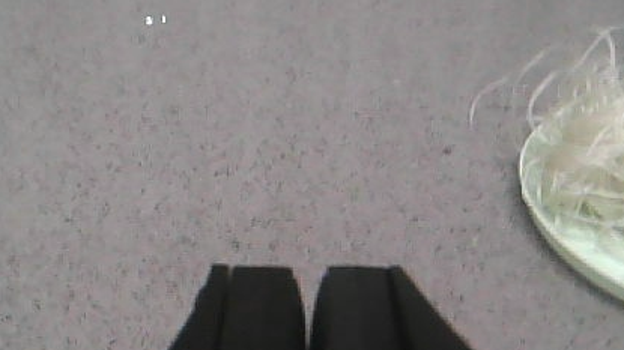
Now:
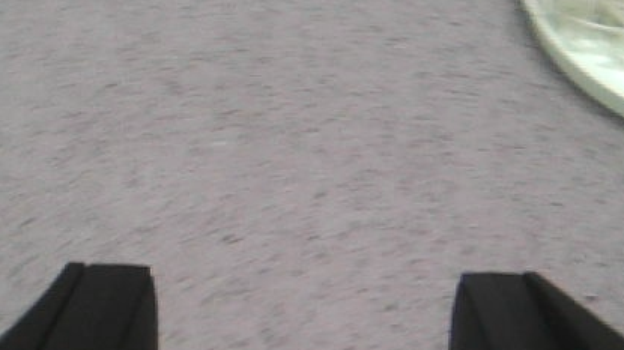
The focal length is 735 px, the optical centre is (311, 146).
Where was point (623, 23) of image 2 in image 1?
[603, 217]
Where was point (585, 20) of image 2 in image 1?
[572, 213]
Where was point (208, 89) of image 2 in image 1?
[263, 248]
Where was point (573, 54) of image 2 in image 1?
[564, 240]
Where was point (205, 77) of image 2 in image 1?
[261, 238]
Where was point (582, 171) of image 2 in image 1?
[574, 334]
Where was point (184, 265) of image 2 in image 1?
out of view
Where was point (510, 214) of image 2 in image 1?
out of view
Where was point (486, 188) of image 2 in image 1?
[494, 343]
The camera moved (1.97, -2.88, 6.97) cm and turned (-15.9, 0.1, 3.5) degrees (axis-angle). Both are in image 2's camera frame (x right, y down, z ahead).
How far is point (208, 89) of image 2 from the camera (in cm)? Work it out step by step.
In image 1: (263, 248)
Lens distortion: small
With the camera's turn undone = (263, 248) rotated by (15.9, -0.1, -3.5) degrees = (262, 46)
Disparity in x = 262 - 208 = 54 px
Pixels from centre = 262 - 311 = -49 px
Depth = (focal length * move right - pixels from centre * move ahead) / disparity = (735 * 1.97 - (-49) * 6.97) / 54 = (1447.95 - (-341.53)) / 54 = 1789.48 / 54 = 33.1 cm
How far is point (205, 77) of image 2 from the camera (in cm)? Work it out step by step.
In image 1: (261, 238)
Lens distortion: small
With the camera's turn undone = (261, 238) rotated by (15.9, -0.1, -3.5) degrees = (259, 36)
Disparity in x = 259 - 205 = 54 px
Pixels from centre = 259 - 311 = -52 px
Depth = (focal length * move right - pixels from centre * move ahead) / disparity = (735 * 1.97 - (-52) * 6.97) / 54 = (1447.95 - (-362.44)) / 54 = 1810.39 / 54 = 33.5 cm
